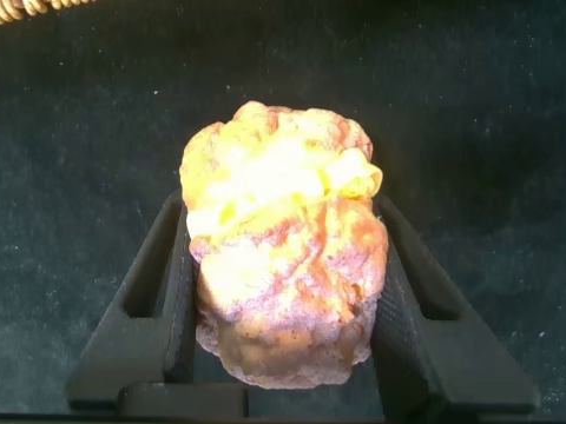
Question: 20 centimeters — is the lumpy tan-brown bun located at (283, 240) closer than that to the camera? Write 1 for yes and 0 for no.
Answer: 1

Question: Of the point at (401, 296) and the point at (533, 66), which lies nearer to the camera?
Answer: the point at (401, 296)

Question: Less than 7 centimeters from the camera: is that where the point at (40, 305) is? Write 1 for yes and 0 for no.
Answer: 0

